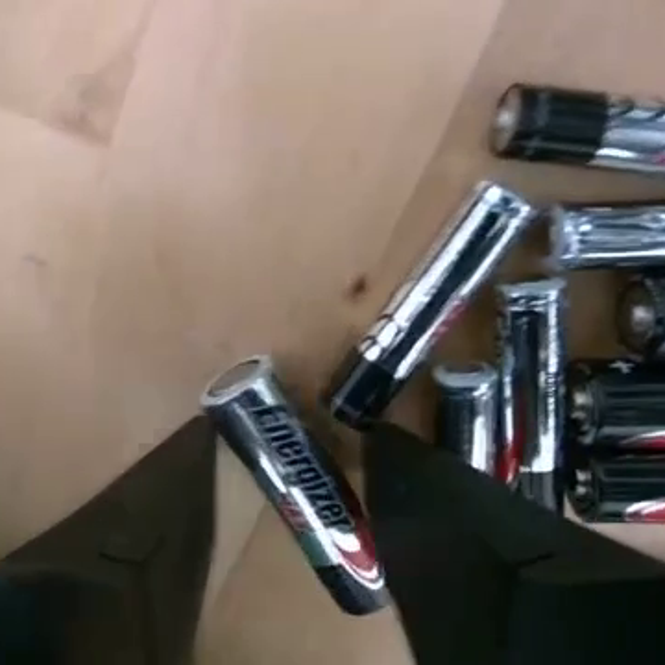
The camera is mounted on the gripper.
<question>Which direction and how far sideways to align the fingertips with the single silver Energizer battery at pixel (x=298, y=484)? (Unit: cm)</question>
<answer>Estimate: 0.2 centimeters to the left.</answer>
